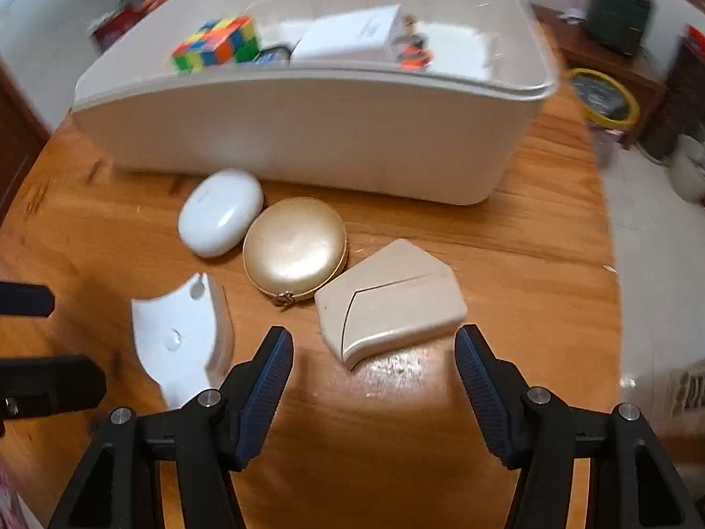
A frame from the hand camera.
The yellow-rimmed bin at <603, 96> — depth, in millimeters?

About 775 mm

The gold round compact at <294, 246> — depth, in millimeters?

About 151 mm

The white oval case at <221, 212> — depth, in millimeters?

About 157 mm

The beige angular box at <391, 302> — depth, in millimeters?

About 129 mm

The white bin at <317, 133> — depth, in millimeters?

About 137 mm

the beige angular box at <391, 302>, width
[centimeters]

About 4.1 cm

